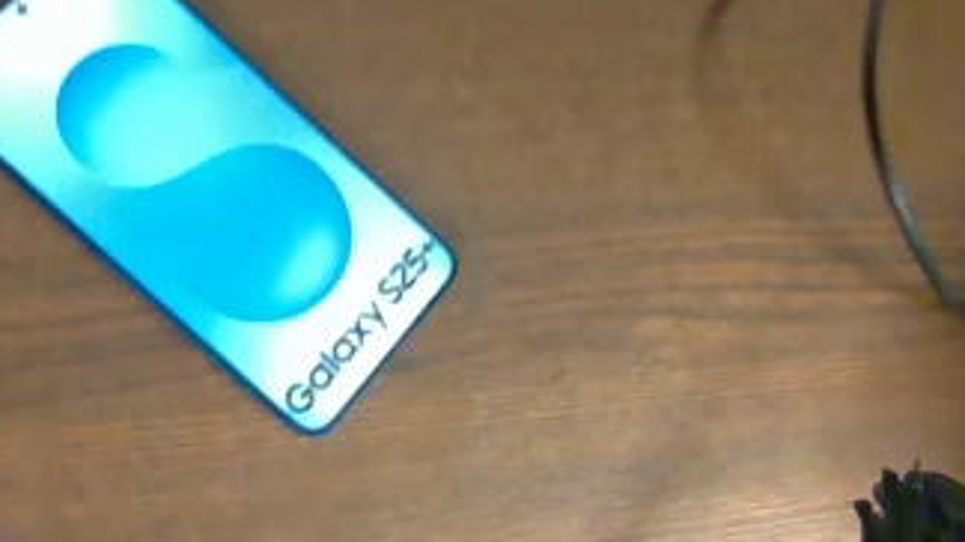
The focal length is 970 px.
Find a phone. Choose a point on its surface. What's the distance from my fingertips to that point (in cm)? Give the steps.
Where the fingertips would meet: pixel (433, 516), depth: about 9.5 cm
Phone: pixel (99, 87), depth: about 29.4 cm
Ahead = object depth - fingertip depth = 29.4 - 9.5 = 19.9 cm
Right of the fingertips: about -10.3 cm
Down from the fingertips: about -6.0 cm
Distance = sqrt(ahead^2 + right^2 + down^2) = sqrt(19.9^2 + (-10.3)^2 + (-6.0)^2) = 23.2 cm
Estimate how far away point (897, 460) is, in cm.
36.3
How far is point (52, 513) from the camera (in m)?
0.27
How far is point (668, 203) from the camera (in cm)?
35.8
